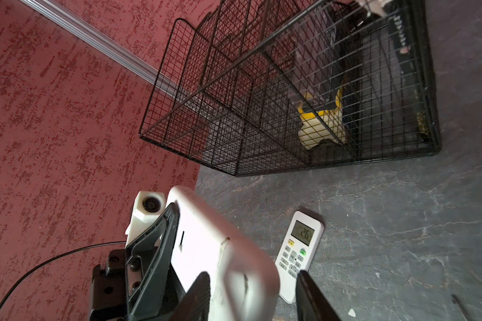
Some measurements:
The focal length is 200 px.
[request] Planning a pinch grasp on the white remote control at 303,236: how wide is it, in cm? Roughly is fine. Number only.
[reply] 6
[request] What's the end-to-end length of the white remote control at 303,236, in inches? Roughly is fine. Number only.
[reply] 5
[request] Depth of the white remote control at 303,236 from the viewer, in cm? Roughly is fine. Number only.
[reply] 33
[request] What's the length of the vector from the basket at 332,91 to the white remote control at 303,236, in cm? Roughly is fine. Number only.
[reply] 22
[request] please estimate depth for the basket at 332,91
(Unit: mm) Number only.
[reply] 287
